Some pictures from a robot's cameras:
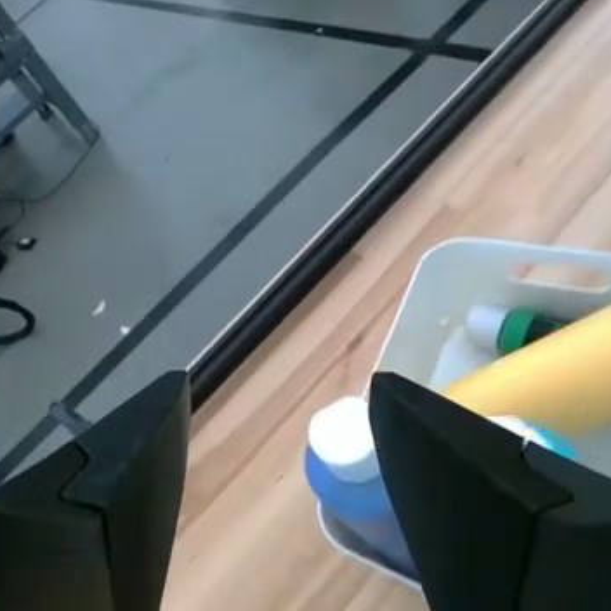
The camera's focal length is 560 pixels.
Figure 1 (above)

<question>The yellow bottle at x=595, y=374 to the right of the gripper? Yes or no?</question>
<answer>yes</answer>
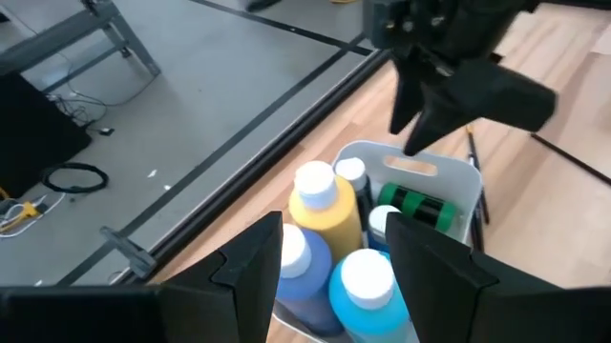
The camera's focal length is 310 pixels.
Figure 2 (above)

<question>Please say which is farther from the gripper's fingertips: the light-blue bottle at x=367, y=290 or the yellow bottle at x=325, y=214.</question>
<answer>the yellow bottle</answer>
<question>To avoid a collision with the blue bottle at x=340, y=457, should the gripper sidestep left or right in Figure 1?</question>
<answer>left</answer>
